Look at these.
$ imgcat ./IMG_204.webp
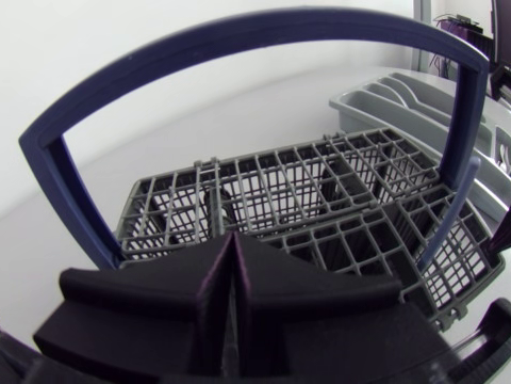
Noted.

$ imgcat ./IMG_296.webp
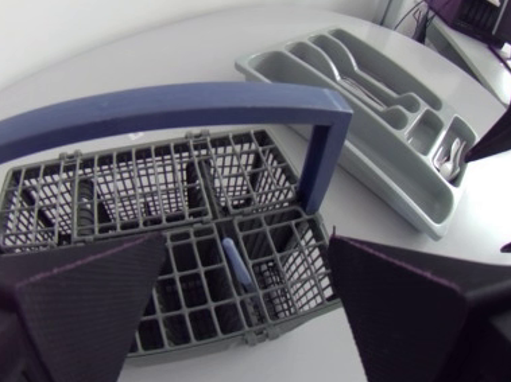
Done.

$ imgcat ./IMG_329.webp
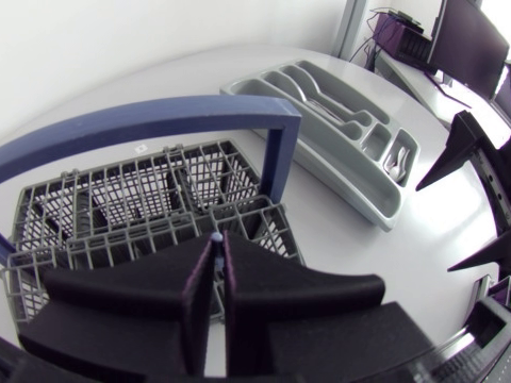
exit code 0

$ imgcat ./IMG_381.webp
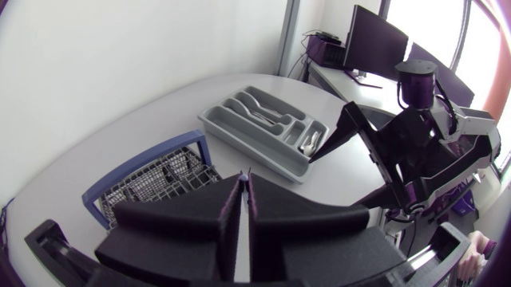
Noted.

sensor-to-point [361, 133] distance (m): 0.210
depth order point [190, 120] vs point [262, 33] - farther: point [262, 33]
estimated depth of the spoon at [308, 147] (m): 0.536
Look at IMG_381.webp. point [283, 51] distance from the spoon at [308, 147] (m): 0.593
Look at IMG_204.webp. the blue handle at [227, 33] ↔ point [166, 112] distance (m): 0.513
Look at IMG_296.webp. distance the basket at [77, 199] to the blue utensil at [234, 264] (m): 0.111
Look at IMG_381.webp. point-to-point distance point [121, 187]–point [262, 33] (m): 1.118
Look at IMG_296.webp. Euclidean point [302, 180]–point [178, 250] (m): 0.085
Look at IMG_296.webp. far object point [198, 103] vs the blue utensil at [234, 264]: blue utensil at [234, 264]
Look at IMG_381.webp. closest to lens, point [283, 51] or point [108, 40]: point [108, 40]
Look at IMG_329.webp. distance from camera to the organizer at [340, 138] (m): 0.377
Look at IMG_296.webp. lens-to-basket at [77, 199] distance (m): 0.179
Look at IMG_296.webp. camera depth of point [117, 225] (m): 0.173
